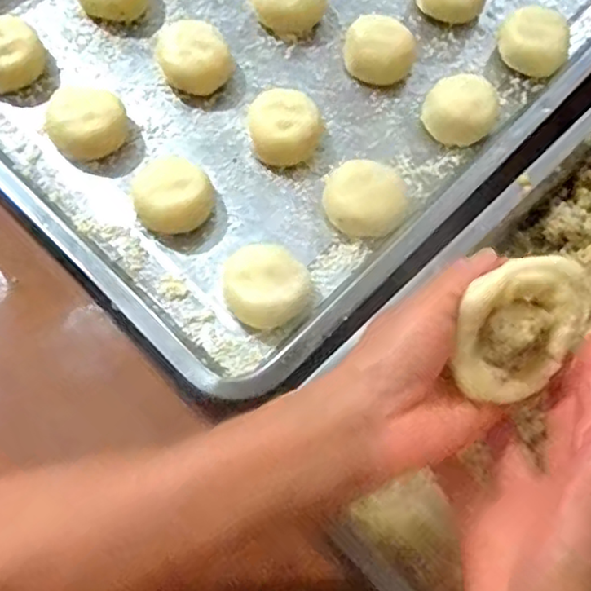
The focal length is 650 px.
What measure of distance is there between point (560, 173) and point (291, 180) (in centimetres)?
17.9

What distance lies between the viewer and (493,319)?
11.33 inches

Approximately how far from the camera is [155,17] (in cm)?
49.6

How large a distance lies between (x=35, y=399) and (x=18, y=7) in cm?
29.9

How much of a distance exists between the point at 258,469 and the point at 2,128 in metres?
0.331

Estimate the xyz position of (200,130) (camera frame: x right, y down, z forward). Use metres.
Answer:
(-0.069, -0.119, 0.468)

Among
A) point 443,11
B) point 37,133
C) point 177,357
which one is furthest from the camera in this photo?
point 443,11

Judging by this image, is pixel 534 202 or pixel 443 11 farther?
pixel 443 11

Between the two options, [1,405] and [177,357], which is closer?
[177,357]

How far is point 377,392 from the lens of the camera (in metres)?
0.261

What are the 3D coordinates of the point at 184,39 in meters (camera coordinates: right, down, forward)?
(-0.077, -0.178, 0.451)

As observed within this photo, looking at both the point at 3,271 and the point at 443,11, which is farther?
the point at 443,11

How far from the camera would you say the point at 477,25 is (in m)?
0.512

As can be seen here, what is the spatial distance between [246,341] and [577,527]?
229 mm

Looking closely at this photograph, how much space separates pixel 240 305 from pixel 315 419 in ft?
0.480

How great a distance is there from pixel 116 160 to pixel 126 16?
0.389ft

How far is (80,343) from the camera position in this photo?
0.410m

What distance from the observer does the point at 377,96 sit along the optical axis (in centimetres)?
48.5

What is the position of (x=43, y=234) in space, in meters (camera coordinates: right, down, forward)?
(-0.149, -0.036, 0.386)

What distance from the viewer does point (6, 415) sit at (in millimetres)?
396

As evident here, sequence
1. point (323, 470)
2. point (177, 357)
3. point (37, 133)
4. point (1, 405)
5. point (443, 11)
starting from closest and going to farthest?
point (323, 470) < point (177, 357) < point (1, 405) < point (37, 133) < point (443, 11)

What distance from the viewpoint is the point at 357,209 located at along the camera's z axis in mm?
424

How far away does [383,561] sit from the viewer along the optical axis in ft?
1.124
